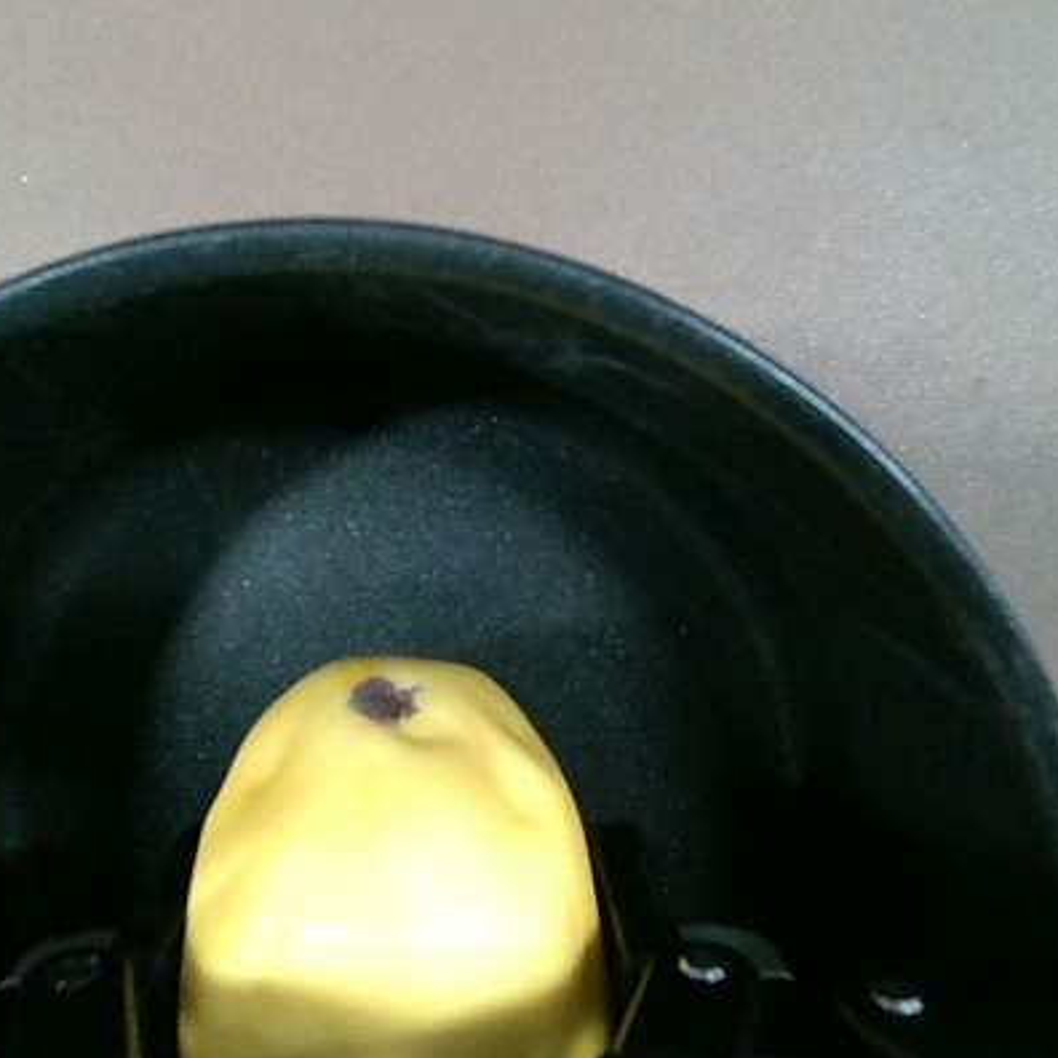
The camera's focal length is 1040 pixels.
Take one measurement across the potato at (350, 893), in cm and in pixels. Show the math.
Actual size ≈ 4.6 cm
Opposite edges: (188, 893), (597, 893)
Apparent size = 597 - 188 = 409 px
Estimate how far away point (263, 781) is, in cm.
11.7
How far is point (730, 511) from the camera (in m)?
0.180
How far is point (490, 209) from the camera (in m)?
0.193
